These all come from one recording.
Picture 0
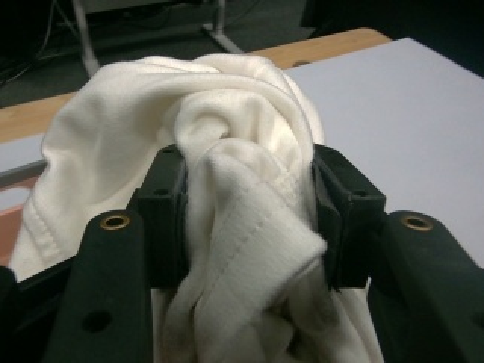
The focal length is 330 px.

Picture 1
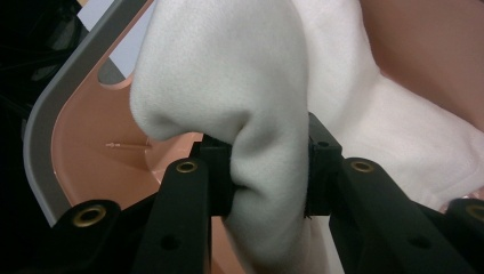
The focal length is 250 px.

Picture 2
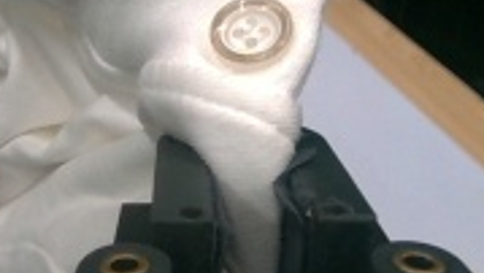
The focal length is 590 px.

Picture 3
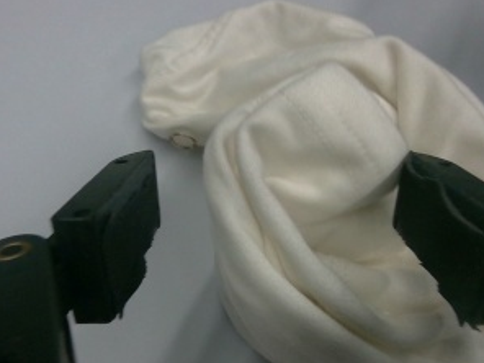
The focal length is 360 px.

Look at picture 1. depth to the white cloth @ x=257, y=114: 7.5 centimetres
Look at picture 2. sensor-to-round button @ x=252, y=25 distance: 10.0 centimetres
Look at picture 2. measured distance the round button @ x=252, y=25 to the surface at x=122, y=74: 4.5 centimetres
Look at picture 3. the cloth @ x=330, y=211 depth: 9.1 centimetres
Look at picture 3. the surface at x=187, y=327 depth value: 13.7 centimetres
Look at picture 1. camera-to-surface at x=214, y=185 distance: 8.8 centimetres
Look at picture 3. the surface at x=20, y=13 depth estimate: 19.7 centimetres
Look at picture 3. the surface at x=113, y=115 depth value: 17.6 centimetres
